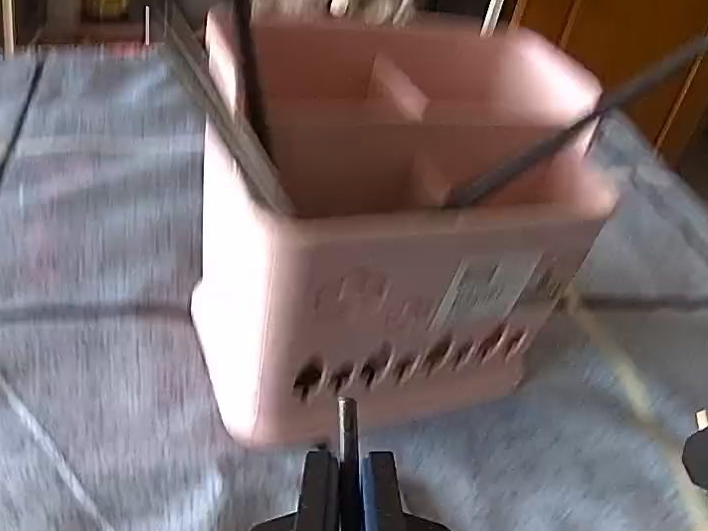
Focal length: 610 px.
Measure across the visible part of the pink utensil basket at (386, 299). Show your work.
Actual size ≈ 16.8 cm
Opposite edges: (404, 28), (404, 420)
Size in the image = 420 − 28 = 392 px
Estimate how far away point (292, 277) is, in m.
0.184
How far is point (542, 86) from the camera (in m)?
0.250
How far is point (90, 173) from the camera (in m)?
0.337
